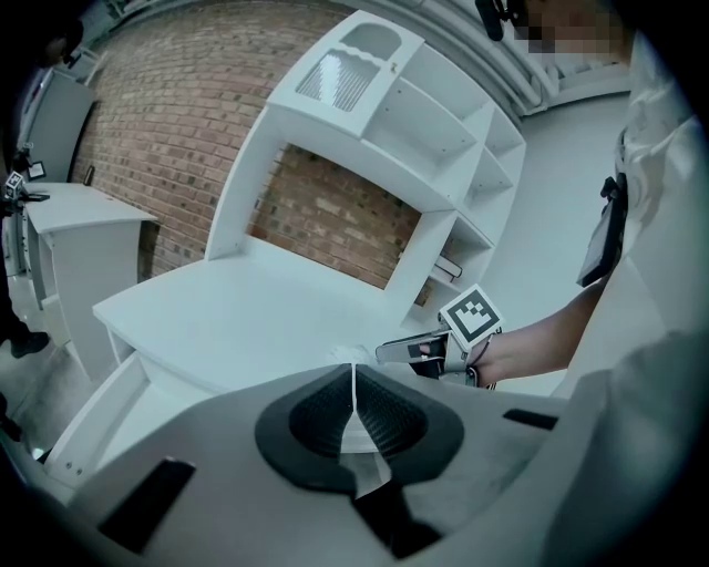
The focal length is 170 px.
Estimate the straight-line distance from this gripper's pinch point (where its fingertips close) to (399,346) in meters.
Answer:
0.162

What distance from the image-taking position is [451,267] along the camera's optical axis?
64.3cm

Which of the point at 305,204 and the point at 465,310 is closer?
the point at 465,310

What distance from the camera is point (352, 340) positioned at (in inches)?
16.74

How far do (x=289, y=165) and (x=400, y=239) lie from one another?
0.647 meters

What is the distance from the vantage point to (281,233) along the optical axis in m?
0.726

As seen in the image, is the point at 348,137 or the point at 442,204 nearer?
the point at 348,137

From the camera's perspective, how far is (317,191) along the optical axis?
69.6 centimetres

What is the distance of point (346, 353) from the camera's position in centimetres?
31.9

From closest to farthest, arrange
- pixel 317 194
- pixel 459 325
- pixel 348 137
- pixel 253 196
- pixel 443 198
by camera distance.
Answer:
pixel 459 325 → pixel 348 137 → pixel 443 198 → pixel 253 196 → pixel 317 194

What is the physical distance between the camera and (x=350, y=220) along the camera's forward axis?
76.7cm

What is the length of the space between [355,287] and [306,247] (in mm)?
300

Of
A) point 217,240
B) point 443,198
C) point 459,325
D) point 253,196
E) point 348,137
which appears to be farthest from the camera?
point 253,196

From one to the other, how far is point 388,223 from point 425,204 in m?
0.217

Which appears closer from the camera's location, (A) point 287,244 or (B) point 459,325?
(B) point 459,325

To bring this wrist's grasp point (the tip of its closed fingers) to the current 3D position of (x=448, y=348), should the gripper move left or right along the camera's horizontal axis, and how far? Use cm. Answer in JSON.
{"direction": "right", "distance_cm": 11.7}

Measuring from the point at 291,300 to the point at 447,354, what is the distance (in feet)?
1.386

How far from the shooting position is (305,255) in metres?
0.778

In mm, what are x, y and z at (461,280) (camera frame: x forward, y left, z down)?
(725, -524, -13)

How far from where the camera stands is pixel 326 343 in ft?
1.197

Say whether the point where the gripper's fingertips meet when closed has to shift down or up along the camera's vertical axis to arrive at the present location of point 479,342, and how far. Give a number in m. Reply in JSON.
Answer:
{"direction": "down", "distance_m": 0.024}

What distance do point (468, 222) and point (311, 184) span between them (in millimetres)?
675

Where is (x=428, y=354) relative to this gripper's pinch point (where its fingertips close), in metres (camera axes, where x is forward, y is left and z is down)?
(0.117, -0.105, 0.054)

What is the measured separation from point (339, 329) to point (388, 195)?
0.674 metres

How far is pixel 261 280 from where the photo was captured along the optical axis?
50.8 centimetres

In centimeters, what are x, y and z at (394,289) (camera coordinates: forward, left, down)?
(73.6, -18.8, 2.8)

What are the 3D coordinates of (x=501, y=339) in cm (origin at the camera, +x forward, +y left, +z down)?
(17.7, -20.1, 7.6)
